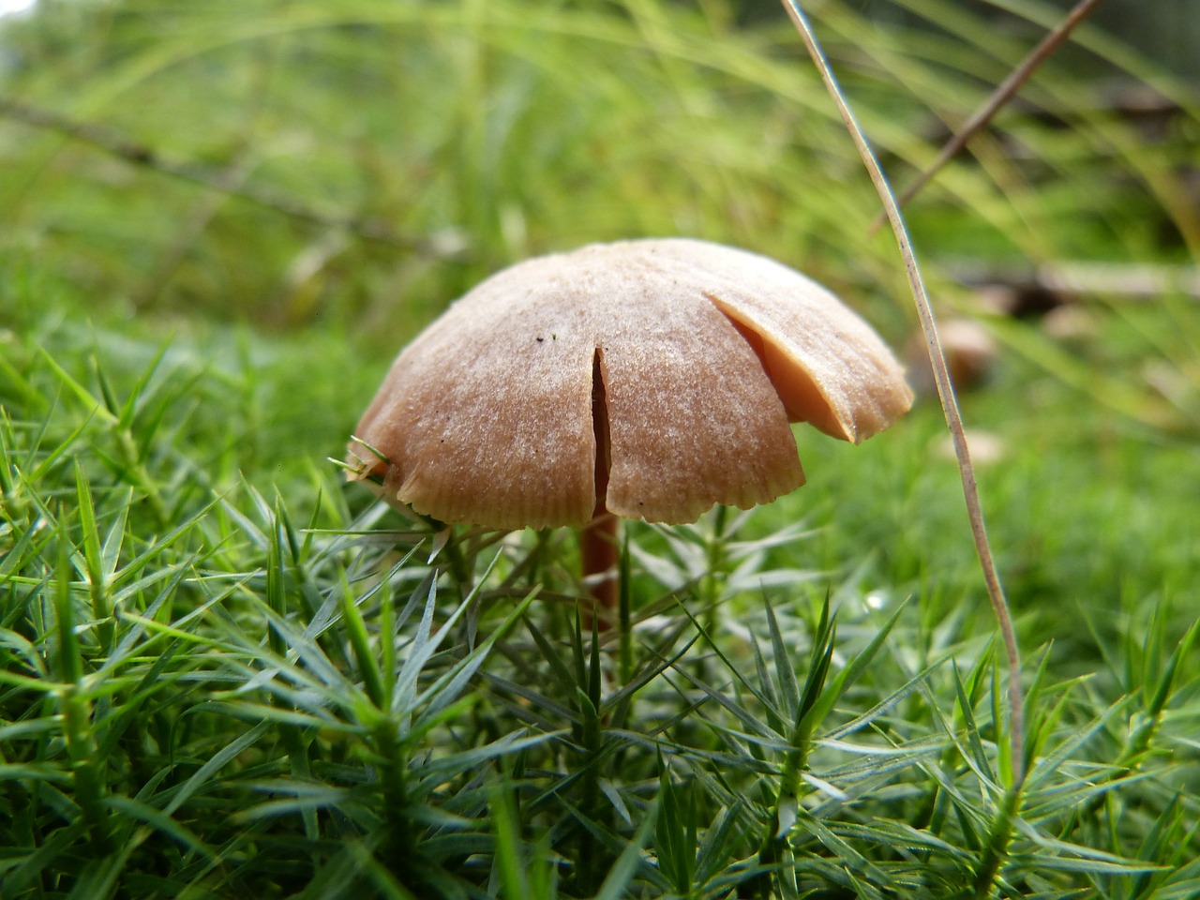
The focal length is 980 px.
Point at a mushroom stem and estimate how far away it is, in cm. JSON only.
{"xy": [600, 562], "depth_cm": 8.1}
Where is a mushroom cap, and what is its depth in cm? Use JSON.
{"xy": [621, 388], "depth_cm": 6.4}
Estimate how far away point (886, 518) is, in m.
0.11
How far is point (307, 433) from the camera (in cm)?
10.6
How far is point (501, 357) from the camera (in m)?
0.07
